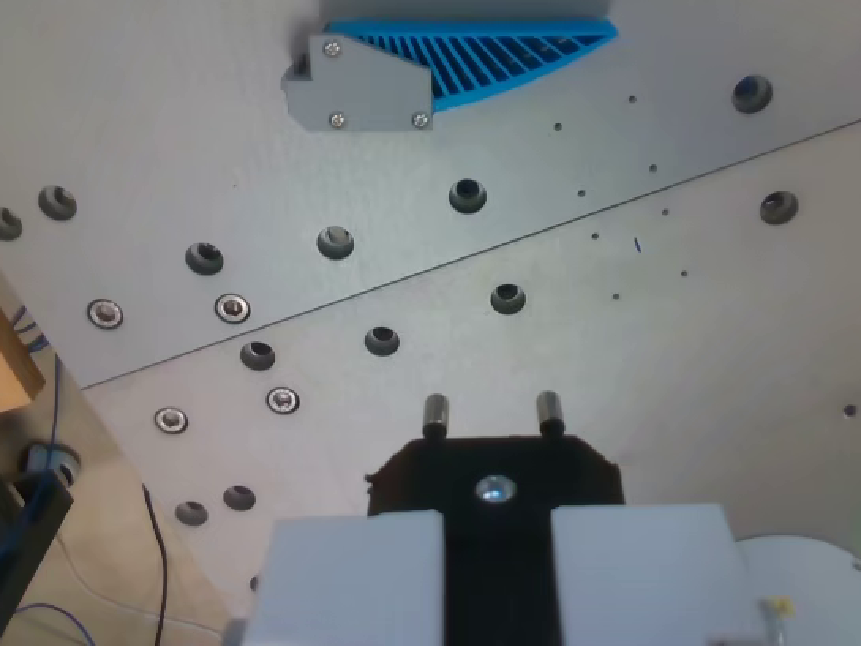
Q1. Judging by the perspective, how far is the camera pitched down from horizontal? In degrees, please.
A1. 61

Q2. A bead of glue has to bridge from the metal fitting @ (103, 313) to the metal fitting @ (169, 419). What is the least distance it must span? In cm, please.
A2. 5

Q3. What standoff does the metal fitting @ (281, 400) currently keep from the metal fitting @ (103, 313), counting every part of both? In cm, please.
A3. 8

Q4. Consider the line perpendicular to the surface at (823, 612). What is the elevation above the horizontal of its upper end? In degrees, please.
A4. 81

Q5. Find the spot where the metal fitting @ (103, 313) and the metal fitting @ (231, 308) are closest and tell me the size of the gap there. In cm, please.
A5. 5

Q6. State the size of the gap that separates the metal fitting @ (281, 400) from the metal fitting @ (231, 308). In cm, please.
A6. 4

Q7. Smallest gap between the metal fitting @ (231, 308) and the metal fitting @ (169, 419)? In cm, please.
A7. 6

